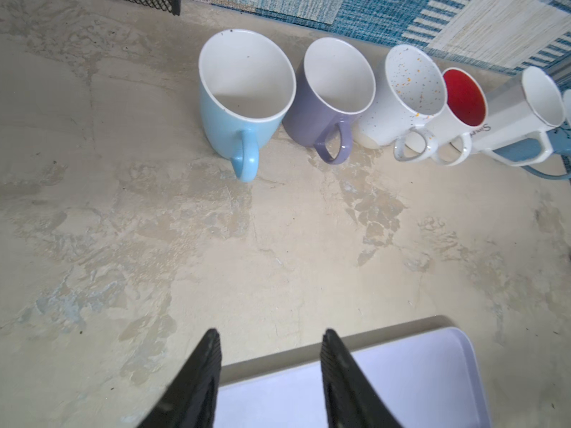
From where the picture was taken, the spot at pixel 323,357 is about 3 inches away.
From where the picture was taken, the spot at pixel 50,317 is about 8 inches away.
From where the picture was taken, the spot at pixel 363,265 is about 12 inches away.
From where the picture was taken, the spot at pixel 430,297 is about 13 inches away.
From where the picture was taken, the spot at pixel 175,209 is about 10 inches away.
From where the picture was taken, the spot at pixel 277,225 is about 11 inches away.
